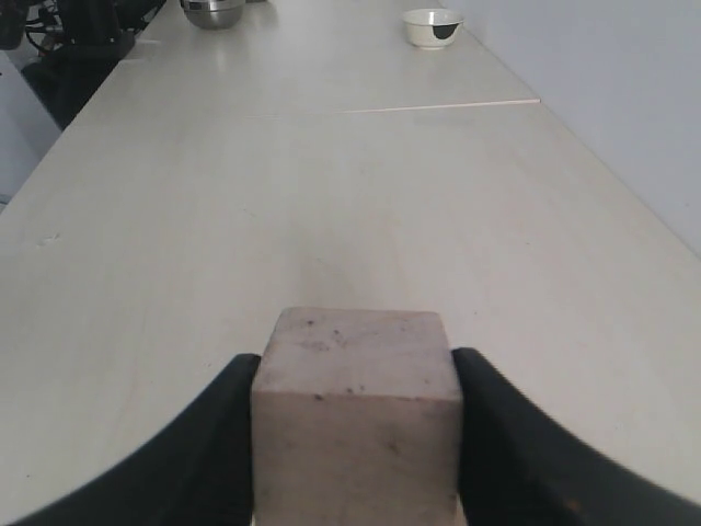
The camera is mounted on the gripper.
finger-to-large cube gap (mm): 21
